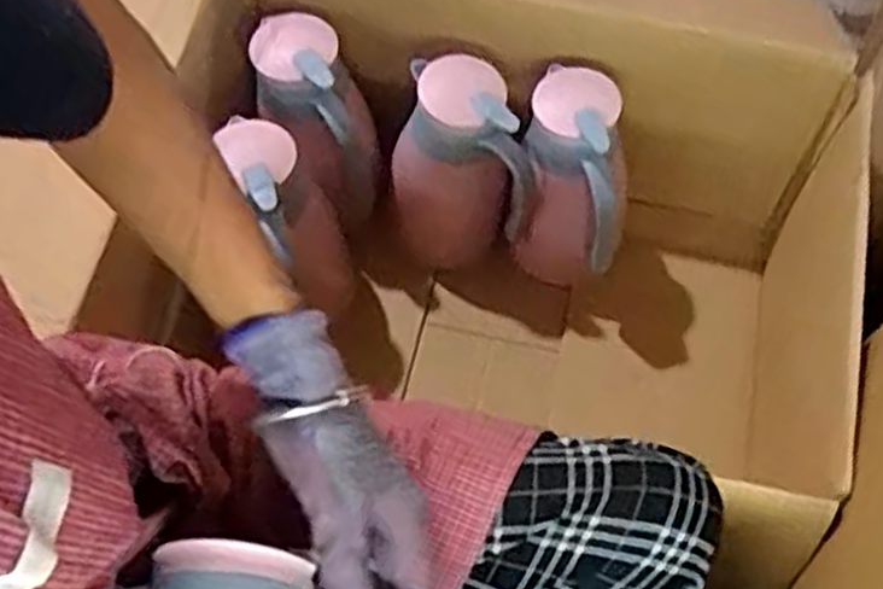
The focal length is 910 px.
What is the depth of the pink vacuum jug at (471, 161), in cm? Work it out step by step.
Edge pixels: (462, 53), (462, 268)
Physical size ≈ 23.4 cm
Size in the image = 268 - 53 = 215 px
Distance from the camera = focal length × physical size / size in the image = 910 × 23.4 / 215 = 99.0 cm
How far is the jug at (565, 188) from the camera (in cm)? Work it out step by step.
Edge pixels: (586, 66), (563, 286)
Physical size ≈ 24.3 cm
Size in the image = √((586 - 563)² + (286 - 66)²) = 221 px
Distance from the camera = focal length × physical size / size in the image = 910 × 24.3 / 221 = 100.1 cm
